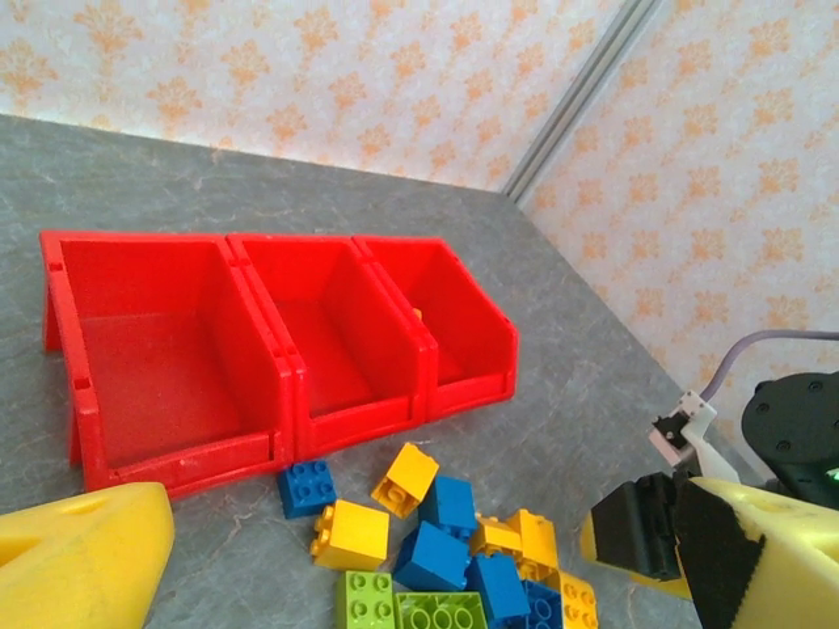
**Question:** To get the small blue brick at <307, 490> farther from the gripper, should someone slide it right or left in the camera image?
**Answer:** left

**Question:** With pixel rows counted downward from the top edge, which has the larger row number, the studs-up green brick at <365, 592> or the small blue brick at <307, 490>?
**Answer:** the studs-up green brick

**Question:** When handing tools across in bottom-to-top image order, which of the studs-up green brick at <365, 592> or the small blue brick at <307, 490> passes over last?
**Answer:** the small blue brick

